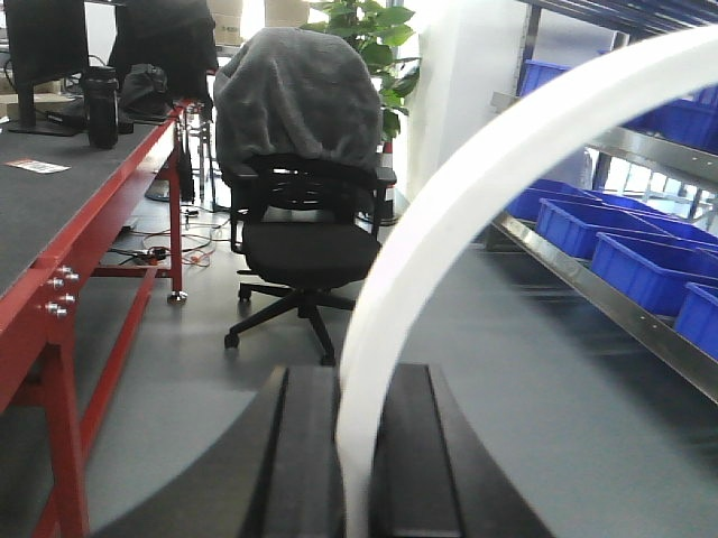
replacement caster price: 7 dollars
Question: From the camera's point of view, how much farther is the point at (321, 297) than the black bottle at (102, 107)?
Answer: 2.2 feet.

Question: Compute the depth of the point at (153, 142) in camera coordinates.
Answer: 5.4 feet.

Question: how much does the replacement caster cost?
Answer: the replacement caster costs 7 dollars.

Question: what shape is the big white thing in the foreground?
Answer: a long curved arc

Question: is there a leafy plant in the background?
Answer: yes, there is

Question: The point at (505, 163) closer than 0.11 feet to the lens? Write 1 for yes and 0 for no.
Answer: 0

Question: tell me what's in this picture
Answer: it's a workspace with a black office chair, a red-framed table on the left, blue bins on shelving to the right, and a curved white strip across the front.

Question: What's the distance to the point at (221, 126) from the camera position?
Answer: 6.7 feet.

